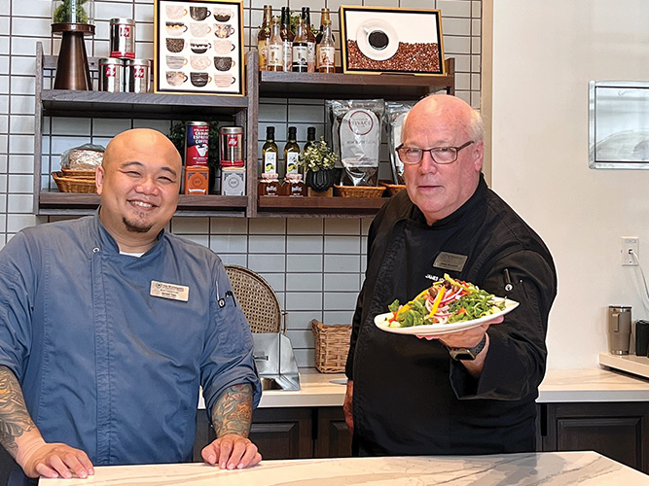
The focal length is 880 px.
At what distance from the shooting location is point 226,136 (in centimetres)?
314

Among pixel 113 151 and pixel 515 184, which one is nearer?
pixel 113 151

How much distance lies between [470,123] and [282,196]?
117cm

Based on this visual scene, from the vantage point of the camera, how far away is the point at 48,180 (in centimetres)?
333

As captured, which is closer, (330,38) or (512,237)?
(512,237)

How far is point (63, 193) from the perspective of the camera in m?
3.01

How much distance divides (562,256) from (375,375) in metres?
1.53

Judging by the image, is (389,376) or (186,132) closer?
(389,376)

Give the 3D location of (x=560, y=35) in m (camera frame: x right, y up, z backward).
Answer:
(0.92, 0.80, -3.41)

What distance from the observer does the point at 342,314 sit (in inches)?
140

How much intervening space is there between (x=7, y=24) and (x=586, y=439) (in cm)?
257

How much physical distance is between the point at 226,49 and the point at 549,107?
4.11 ft

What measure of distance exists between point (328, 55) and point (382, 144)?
45cm

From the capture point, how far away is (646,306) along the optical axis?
11.3 feet

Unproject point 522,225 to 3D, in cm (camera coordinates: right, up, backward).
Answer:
(47, 4, -208)

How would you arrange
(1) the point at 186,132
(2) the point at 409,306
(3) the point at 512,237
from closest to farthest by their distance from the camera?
(2) the point at 409,306 → (3) the point at 512,237 → (1) the point at 186,132

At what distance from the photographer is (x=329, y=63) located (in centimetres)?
321

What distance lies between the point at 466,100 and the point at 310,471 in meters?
2.18

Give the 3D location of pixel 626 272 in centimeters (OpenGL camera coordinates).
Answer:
(118, -12, -344)

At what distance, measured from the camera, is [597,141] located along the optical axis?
3418 millimetres

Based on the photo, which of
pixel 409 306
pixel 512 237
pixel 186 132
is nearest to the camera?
pixel 409 306

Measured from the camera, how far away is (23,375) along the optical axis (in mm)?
2021

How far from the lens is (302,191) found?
3202mm
